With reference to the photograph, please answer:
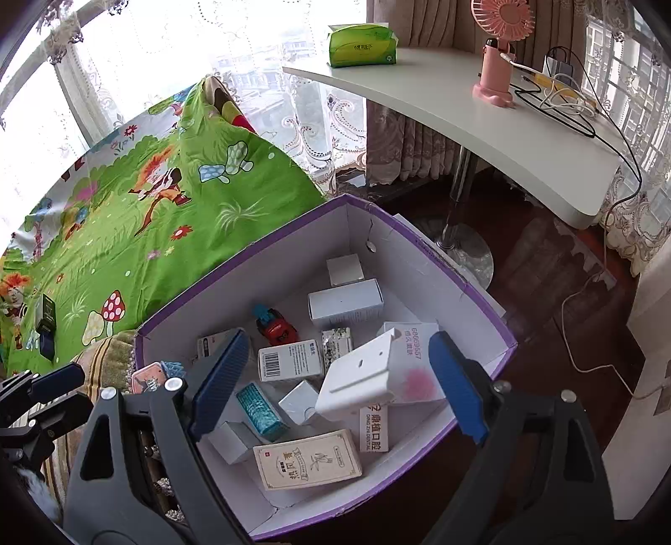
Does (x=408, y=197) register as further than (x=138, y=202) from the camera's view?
Yes

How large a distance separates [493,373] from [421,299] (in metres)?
0.133

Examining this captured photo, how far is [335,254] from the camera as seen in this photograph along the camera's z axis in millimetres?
357

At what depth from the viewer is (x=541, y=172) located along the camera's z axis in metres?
0.165

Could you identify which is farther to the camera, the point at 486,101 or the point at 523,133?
the point at 486,101

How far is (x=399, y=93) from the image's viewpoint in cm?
27.7

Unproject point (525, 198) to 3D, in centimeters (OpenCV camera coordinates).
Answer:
(109.3, -36.7, 120.1)

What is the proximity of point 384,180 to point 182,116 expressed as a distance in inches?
32.65

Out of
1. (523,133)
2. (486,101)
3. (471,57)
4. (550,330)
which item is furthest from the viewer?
(550,330)

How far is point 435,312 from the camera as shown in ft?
0.899

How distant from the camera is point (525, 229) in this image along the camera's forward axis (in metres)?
1.084

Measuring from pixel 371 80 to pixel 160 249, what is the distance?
0.391 metres

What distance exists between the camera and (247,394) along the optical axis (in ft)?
0.815

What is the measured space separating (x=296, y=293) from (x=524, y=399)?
31.5 centimetres

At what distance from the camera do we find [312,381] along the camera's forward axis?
0.254 m

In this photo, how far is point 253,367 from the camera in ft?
0.933

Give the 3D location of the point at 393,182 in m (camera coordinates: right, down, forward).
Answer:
(0.235, -0.338, 1.079)

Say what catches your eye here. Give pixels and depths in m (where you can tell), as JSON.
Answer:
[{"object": "green tissue pack", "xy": [361, 46], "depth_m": 0.361}, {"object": "red toy car", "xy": [277, 326], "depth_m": 0.293}, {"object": "pink fan", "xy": [499, 59]}, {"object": "purple-rimmed cardboard box", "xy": [419, 252], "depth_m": 0.249}, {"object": "tan printed box", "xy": [307, 458], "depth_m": 0.187}, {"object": "barcoded carton", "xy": [289, 360], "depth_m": 0.259}]
